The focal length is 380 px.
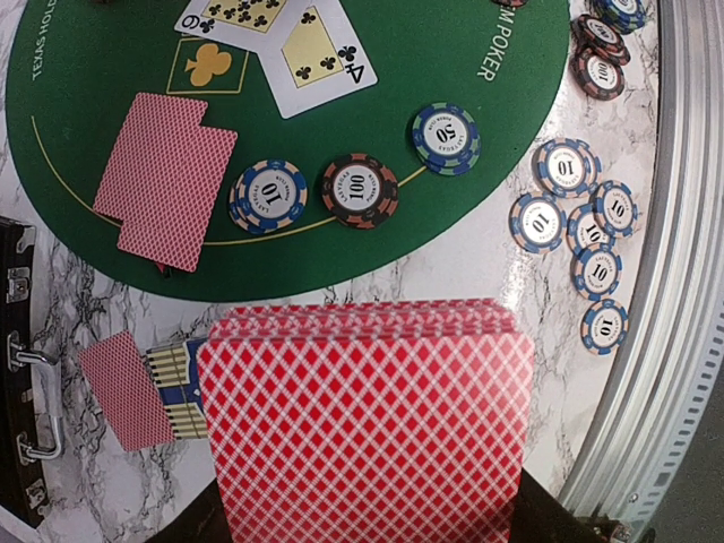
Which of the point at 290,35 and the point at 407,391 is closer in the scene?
the point at 407,391

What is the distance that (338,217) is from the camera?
21.2 cm

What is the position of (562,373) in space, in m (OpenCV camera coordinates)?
(0.134, 0.065, 0.235)

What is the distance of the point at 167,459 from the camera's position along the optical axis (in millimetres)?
241

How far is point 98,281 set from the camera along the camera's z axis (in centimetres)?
22.7

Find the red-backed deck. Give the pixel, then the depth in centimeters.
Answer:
[368, 430], 6.6 centimeters

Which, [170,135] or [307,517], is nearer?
[307,517]

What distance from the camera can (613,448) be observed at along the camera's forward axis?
0.243 meters

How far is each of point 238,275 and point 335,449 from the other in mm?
179

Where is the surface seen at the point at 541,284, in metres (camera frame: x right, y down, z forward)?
(0.111, 0.003, 0.228)

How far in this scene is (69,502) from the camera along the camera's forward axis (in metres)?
0.249

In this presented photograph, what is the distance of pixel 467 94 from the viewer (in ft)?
0.700

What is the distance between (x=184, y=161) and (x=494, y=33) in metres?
0.217

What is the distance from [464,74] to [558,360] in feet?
0.648

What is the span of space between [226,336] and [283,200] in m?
0.154

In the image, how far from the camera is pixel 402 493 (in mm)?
67

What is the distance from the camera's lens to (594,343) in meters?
0.230

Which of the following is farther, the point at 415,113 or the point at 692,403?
the point at 692,403
